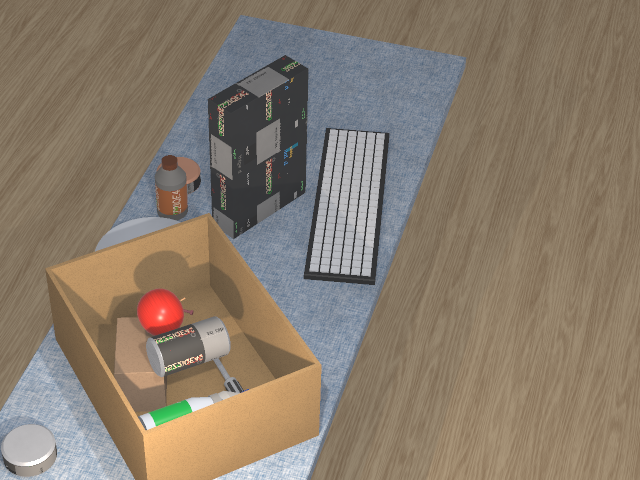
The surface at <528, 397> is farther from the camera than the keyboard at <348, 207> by 0.55 m.
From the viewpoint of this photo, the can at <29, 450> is 2.22 m away.
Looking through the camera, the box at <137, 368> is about 2.27 m away.
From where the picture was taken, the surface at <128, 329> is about 2.33 m away.
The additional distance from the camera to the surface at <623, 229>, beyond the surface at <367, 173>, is 0.91 m.
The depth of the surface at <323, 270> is 2.56 m.
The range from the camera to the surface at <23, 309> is 3.41 m.
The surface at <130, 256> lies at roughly 2.40 m from the camera.
